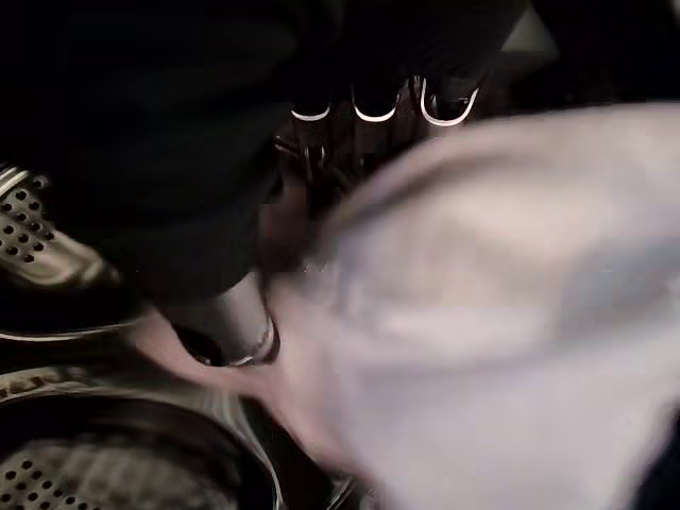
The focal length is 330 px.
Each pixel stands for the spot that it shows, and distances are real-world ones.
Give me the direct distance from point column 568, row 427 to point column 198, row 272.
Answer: The distance is about 10.8 cm.
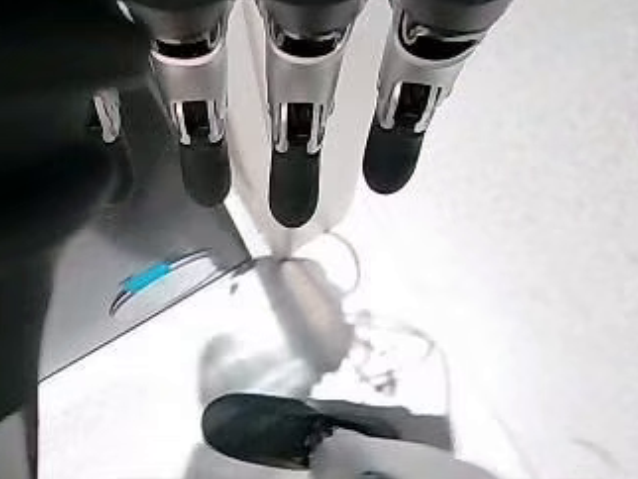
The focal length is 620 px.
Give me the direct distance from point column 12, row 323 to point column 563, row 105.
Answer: The distance is about 66.2 cm.
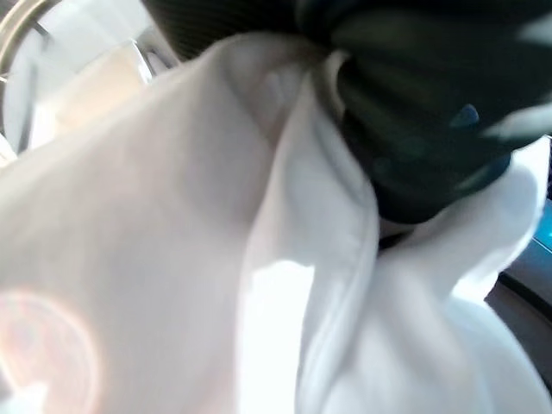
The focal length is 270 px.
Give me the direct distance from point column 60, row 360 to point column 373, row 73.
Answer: The distance is about 16.5 cm.
